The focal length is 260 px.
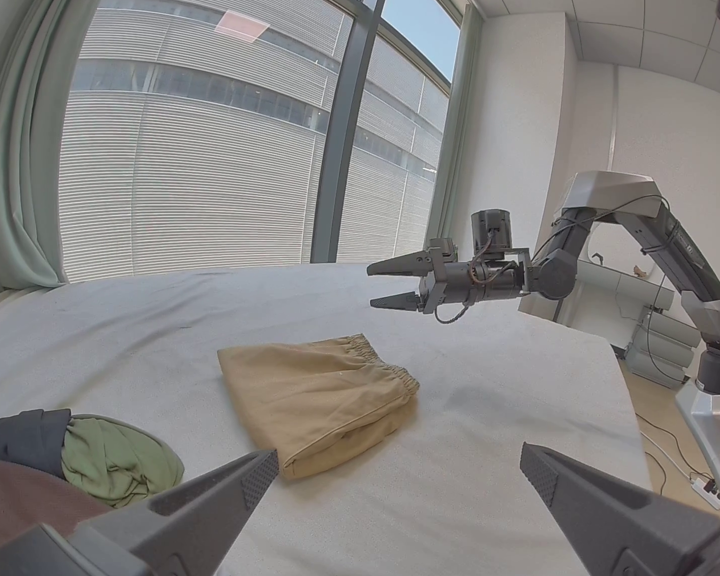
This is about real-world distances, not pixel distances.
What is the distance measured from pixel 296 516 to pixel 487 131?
2439 mm

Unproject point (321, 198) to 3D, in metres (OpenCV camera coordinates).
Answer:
(-0.231, -0.534, 1.530)

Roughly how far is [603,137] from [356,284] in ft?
9.06

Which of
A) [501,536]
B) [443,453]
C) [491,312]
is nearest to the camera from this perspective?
[501,536]

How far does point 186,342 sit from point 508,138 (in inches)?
91.15

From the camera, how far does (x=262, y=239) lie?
1367 millimetres

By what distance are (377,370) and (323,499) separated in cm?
19.2

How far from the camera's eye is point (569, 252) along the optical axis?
0.896ft

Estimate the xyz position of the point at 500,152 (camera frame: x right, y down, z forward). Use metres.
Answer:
(1.058, -1.096, 1.765)

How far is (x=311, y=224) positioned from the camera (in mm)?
1581

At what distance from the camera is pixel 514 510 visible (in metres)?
0.18

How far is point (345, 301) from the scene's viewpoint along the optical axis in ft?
2.74

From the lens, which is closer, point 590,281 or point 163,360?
point 163,360

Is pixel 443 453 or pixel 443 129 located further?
pixel 443 129

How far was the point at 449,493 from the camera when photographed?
0.704 feet

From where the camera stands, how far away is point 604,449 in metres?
0.25

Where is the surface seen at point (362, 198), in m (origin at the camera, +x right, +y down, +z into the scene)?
(0.009, -0.587, 1.679)

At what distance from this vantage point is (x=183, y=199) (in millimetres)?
1029

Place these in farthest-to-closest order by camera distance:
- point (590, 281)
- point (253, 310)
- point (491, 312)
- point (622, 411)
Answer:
point (590, 281), point (491, 312), point (253, 310), point (622, 411)

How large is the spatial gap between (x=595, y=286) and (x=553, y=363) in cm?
212.6

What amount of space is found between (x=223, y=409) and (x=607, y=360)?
40.82 inches

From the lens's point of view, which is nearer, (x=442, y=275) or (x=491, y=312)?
(x=442, y=275)

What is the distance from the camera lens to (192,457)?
224 mm
